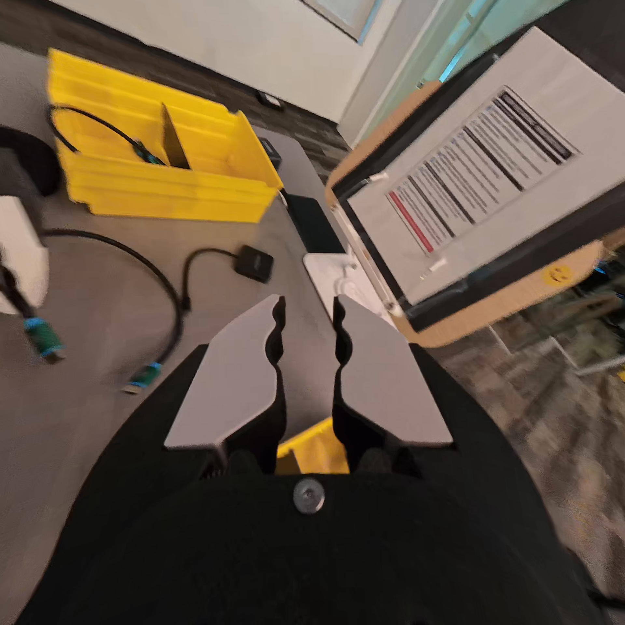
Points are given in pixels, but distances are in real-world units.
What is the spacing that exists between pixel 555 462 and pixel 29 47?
4.179 metres

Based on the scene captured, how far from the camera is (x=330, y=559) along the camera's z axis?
4.2 centimetres

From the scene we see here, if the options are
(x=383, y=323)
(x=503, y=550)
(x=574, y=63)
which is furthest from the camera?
(x=574, y=63)

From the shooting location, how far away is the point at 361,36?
2.616 m

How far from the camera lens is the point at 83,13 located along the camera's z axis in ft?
5.912

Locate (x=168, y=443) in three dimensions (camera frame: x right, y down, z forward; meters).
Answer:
(-0.035, 0.032, 0.063)

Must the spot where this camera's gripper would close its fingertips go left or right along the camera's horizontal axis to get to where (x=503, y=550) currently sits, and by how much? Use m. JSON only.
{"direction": "right", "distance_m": 0.033}

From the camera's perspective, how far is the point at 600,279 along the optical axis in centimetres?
414.6

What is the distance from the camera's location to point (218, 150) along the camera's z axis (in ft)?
1.840

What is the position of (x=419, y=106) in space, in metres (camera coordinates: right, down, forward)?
(0.156, -0.300, 0.382)

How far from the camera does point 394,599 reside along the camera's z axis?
3.9cm

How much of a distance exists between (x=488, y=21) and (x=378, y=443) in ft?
16.254

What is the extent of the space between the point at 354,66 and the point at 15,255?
3.713 m

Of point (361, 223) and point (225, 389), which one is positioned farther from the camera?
point (361, 223)

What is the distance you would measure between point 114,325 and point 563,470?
2716 mm

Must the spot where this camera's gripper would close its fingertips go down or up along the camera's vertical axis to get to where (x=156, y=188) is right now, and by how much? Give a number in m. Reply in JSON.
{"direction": "up", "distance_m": 0.171}

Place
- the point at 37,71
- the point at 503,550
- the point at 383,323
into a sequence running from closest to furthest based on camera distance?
the point at 503,550, the point at 383,323, the point at 37,71

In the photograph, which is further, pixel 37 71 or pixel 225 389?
pixel 37 71

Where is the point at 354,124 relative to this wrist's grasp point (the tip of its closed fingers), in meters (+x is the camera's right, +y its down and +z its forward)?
(0.502, -2.205, 2.945)

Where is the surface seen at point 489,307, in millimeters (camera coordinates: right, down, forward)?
(218, -7, 324)

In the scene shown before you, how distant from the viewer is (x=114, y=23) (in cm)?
189.2

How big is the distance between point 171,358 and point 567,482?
8.609 ft

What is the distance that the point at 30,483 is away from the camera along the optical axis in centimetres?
22.7

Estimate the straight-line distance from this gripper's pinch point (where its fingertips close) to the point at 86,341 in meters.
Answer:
0.301

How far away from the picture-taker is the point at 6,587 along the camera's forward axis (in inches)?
7.74

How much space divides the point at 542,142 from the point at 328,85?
342.1cm

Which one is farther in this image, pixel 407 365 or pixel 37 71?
pixel 37 71
